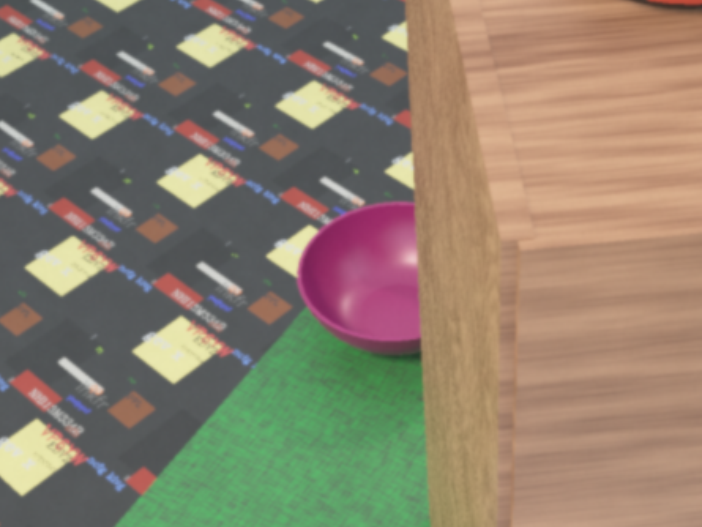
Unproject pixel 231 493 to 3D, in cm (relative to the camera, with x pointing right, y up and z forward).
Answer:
(-8.3, -15.8, 96.6)

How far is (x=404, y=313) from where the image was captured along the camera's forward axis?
1072 millimetres

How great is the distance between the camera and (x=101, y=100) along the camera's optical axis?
2.557 m

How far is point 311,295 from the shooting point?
1053mm

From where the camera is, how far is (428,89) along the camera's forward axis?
56.2 centimetres

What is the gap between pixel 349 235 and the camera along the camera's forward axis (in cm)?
109.4

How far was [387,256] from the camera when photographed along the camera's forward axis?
110.3 centimetres

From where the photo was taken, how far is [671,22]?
16.42 inches

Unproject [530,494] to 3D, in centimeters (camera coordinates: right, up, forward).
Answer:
(5.5, -7.0, 42.4)

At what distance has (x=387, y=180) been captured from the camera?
7.708ft

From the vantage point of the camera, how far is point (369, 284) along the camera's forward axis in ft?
3.594
